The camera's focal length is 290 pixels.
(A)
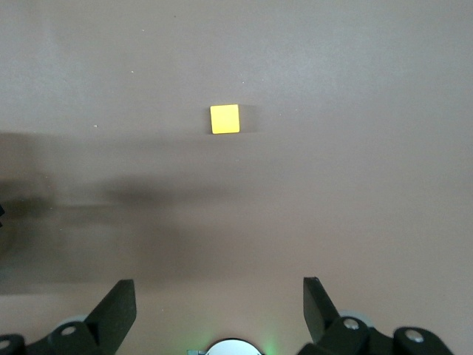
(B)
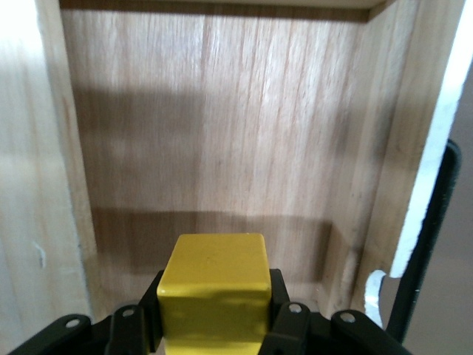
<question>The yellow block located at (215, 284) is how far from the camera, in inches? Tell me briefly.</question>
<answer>The depth is 4.7 inches.</answer>
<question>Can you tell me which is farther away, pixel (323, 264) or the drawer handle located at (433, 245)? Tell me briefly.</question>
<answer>Pixel (323, 264) is further.</answer>
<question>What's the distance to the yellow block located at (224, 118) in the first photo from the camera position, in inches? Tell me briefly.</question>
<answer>It's about 20.9 inches away.</answer>
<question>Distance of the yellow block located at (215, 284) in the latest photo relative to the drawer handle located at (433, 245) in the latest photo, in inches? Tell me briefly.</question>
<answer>I get 5.6 inches.</answer>
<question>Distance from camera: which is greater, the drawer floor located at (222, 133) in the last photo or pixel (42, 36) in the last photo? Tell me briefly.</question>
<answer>The drawer floor located at (222, 133) in the last photo is further.</answer>
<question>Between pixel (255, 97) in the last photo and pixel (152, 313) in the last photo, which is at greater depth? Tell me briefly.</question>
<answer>Farther: pixel (255, 97) in the last photo</answer>
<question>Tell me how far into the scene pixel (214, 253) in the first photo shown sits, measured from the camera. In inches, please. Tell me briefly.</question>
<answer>Around 25.4 inches.</answer>
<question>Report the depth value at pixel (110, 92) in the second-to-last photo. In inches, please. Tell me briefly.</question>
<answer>22.0 inches or so.</answer>
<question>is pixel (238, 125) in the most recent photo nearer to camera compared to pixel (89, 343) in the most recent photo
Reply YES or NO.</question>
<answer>NO</answer>
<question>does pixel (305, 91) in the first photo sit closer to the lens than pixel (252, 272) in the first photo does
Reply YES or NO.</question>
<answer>YES</answer>
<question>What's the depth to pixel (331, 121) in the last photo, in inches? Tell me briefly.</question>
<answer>Approximately 7.1 inches.</answer>
